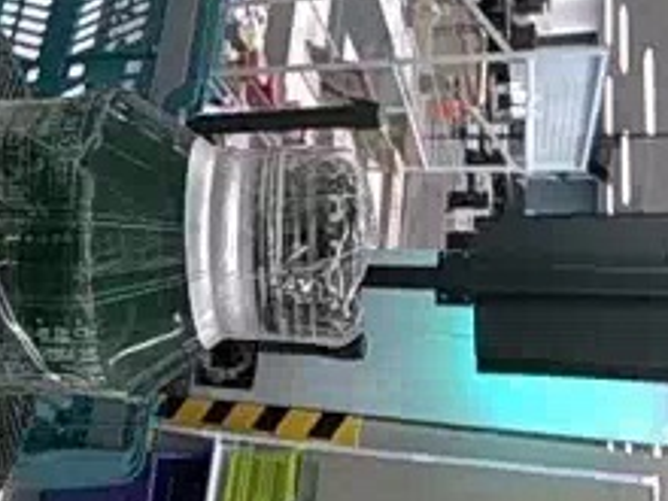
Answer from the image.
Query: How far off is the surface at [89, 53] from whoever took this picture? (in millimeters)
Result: 517 millimeters
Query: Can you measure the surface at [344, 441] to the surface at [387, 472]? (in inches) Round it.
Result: 6 inches
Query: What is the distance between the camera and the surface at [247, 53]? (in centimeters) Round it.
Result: 208 centimeters
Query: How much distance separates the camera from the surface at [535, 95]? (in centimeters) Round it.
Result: 190 centimeters
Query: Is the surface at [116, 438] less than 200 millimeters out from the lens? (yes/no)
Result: no
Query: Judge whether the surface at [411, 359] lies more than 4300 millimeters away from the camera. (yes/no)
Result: no
